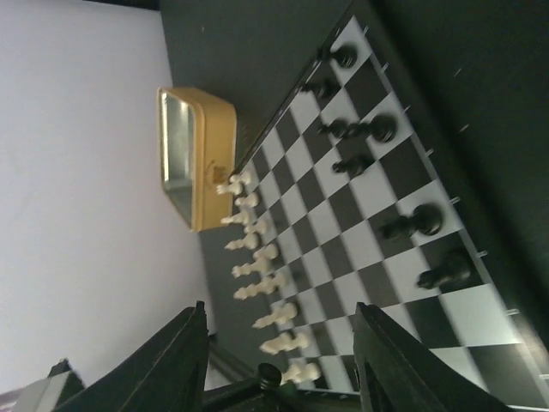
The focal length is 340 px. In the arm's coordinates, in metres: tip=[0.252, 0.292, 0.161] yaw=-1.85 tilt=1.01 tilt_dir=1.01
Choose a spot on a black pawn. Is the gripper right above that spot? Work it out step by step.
Black pawn: pixel (455, 270)
Spot straight below the gripper: (524, 234)
Offset right in the image ≈ -0.021 m
Offset up in the image ≈ -0.022 m
Image right, in the arm's axes = (cos(yaw), sin(yaw)) = (cos(-1.85), sin(-1.85)) = (-0.276, -0.961)
Image up, in the arm's axes = (-sin(yaw), cos(yaw)) = (0.961, -0.276)
Move = offset right × image right + offset up × image up = -0.021 × (-0.276, -0.961) + (-0.022) × (0.961, -0.276) = (-0.015, 0.026) m
Target = tip + move = (0.252, 0.292) + (-0.015, 0.026) = (0.237, 0.318) m
Distance to move = √((-0.015)² + 0.026²) = 0.030 m
Lined up (within 0.02 m)? 0.030 ≥ 0.02, so no
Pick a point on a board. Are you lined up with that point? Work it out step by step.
Board: pixel (324, 216)
Spot straight below the gripper: (524, 234)
Offset right in the image ≈ -0.142 m
Offset up in the image ≈ -0.018 m (as if seen from straight overhead; perspective puts the point's pixel above the landing spot)
Image right, in the arm's axes = (cos(yaw), sin(yaw)) = (cos(-1.85), sin(-1.85)) = (-0.276, -0.961)
Image up, in the arm's axes = (-sin(yaw), cos(yaw)) = (0.961, -0.276)
Move = offset right × image right + offset up × image up = -0.142 × (-0.276, -0.961) + (-0.018) × (0.961, -0.276) = (0.022, 0.141) m
Target = tip + move = (0.252, 0.292) + (0.022, 0.141) = (0.274, 0.433) m
Distance to move = √(0.022² + 0.141²) = 0.143 m
Lined up (within 0.02 m)? 0.143 ≥ 0.02, so no
